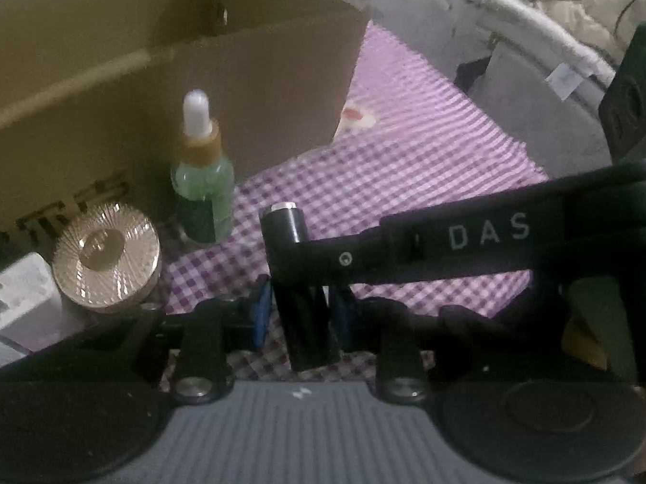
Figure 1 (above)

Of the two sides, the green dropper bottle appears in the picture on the left.
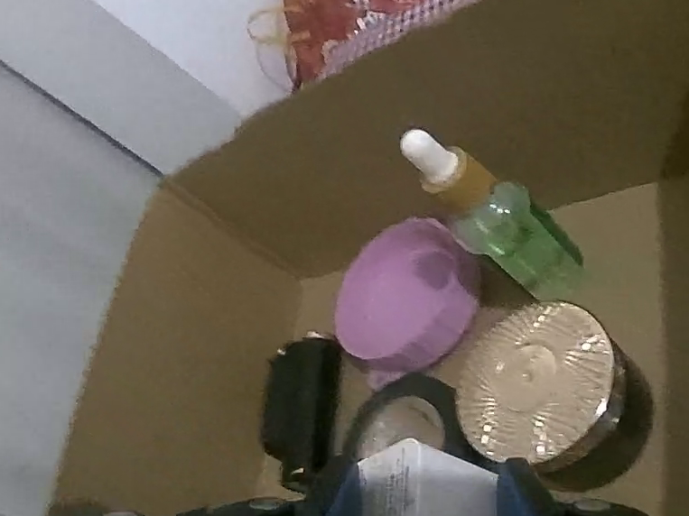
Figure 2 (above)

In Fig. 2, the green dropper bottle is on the right.
